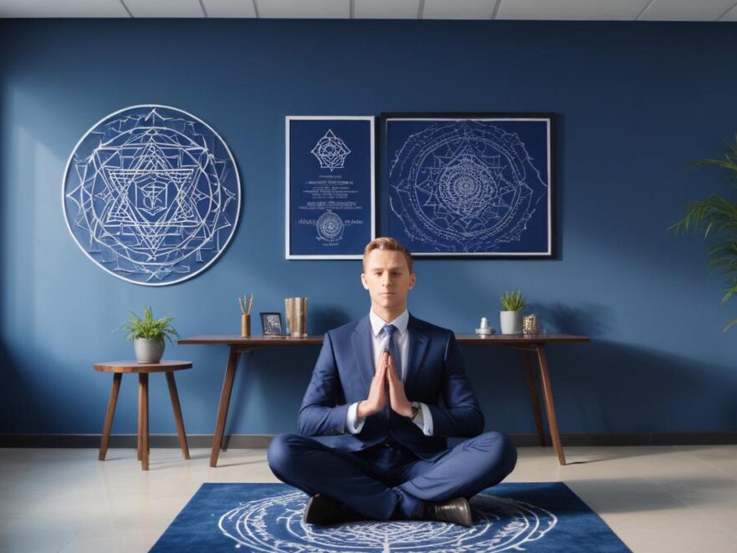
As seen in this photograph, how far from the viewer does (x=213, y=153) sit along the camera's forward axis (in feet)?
15.3

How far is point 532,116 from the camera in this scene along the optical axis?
4657 mm

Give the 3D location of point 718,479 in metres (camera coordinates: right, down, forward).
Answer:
(1.58, 0.92, 3.61)

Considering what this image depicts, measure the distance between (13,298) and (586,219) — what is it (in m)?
3.30

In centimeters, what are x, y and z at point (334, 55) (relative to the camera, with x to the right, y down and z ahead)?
(-20, -127, 468)

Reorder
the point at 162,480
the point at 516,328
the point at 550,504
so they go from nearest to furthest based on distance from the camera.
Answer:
the point at 550,504 → the point at 162,480 → the point at 516,328

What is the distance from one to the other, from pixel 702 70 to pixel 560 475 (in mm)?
2572

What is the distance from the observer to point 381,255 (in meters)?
2.89

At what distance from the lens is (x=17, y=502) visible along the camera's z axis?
3263 millimetres

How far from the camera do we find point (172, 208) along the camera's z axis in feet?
15.2

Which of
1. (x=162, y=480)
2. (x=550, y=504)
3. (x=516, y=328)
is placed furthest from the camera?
(x=516, y=328)

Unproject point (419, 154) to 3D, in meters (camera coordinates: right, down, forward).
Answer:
(0.29, -0.70, 4.64)

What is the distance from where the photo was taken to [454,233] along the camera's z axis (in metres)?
4.63

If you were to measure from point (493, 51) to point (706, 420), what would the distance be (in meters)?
2.47

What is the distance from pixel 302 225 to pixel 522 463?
1780 mm

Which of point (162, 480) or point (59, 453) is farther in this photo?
point (59, 453)

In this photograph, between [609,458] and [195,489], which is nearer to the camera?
[195,489]

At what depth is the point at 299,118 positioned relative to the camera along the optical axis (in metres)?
4.64

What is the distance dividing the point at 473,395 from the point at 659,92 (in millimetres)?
2642

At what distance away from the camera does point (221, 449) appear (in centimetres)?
453

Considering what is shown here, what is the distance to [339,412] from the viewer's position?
9.32 feet

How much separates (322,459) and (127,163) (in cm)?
257
